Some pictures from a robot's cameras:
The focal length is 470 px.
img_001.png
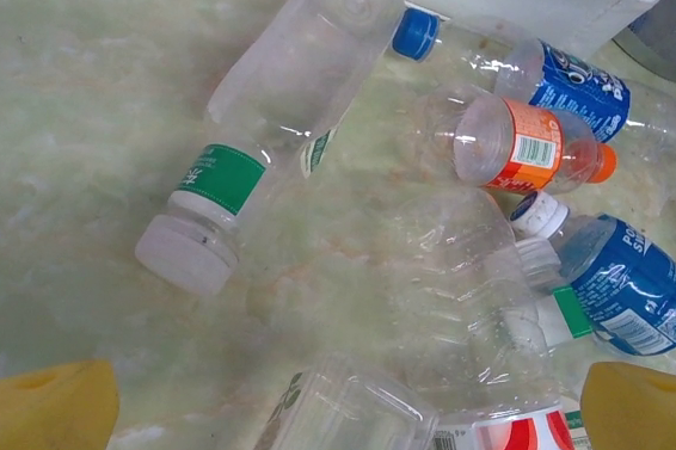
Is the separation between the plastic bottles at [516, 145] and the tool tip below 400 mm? yep
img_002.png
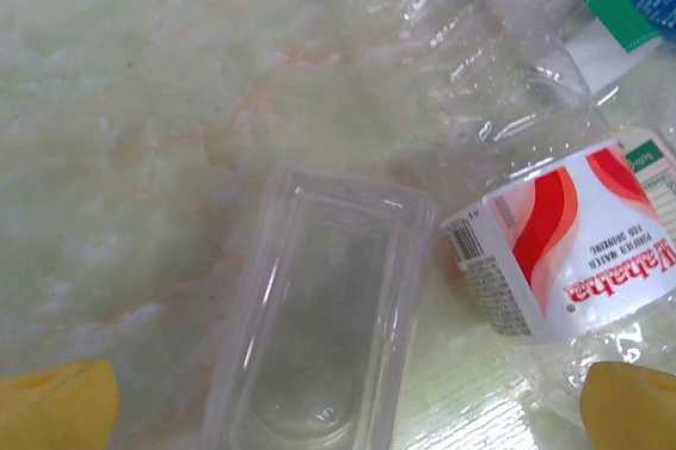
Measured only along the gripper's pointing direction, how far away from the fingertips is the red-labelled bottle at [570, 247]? 47 mm
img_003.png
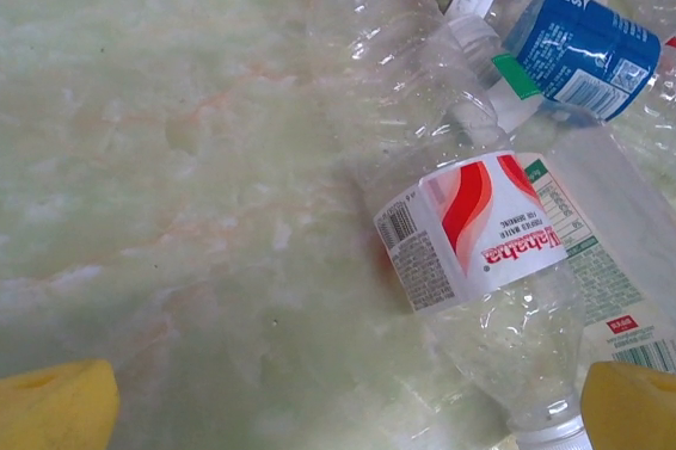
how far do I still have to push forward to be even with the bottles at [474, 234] 78 mm
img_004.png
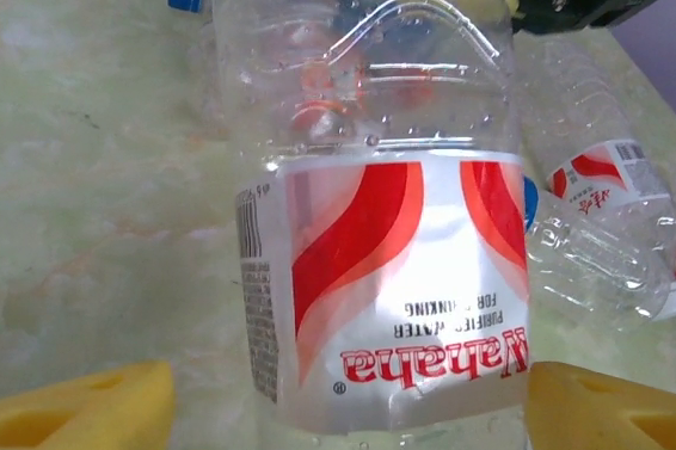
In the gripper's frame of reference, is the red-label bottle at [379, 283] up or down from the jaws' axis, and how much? up by 24 mm
